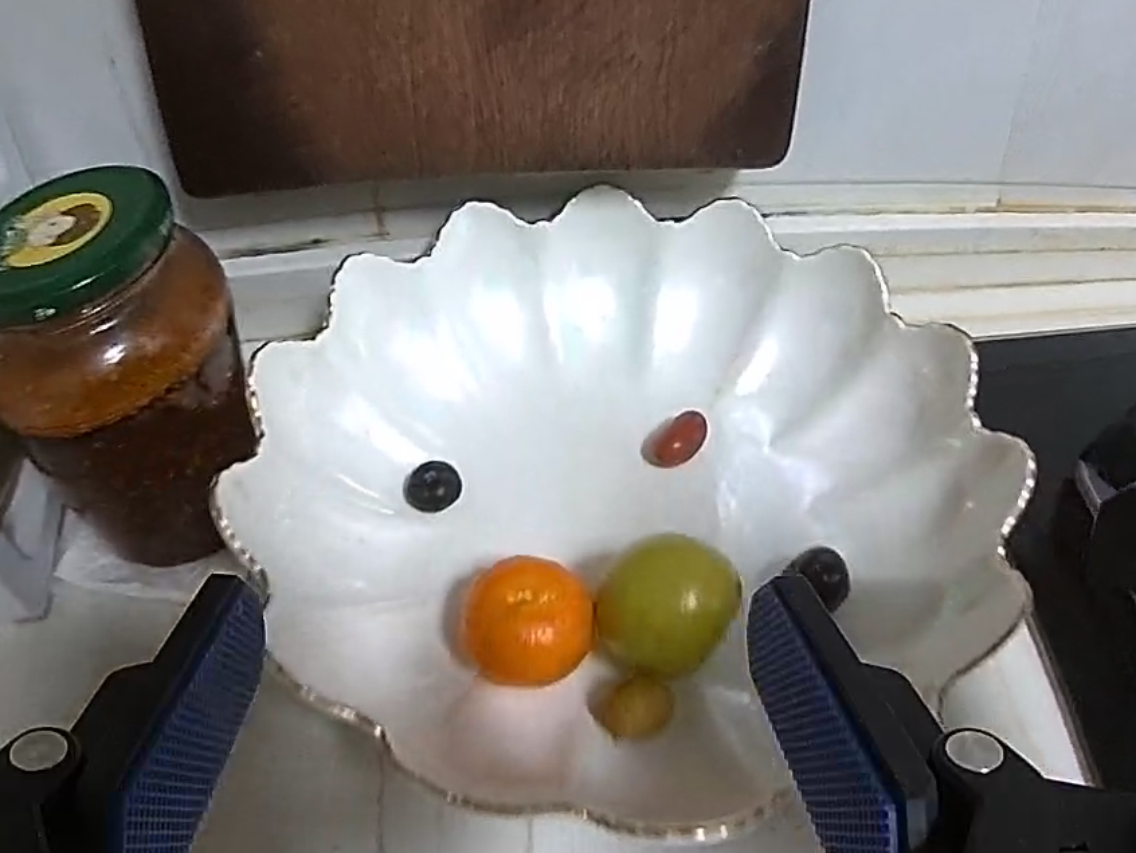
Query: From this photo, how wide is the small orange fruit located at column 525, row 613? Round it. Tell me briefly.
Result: Close to 0.04 m.
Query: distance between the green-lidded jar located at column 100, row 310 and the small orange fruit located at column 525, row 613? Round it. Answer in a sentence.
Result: I'd say 0.17 m.
